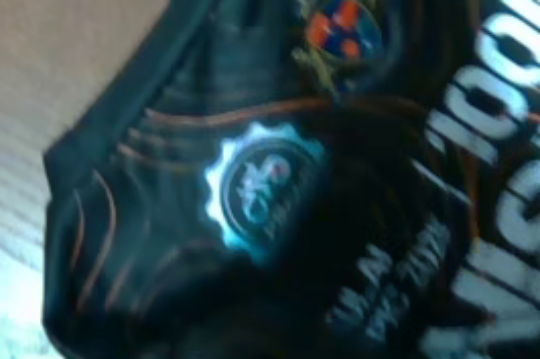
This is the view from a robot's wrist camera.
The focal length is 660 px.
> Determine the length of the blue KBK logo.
5.3 cm or so.
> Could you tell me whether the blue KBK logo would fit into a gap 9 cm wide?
yes
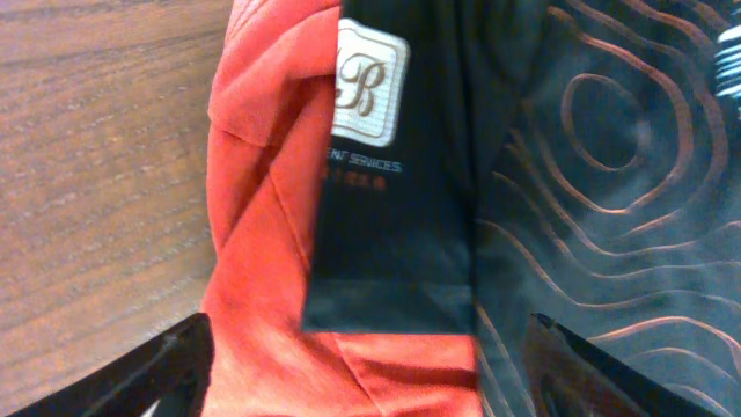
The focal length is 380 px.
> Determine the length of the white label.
3.7 cm or so.
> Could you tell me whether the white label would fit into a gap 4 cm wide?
yes
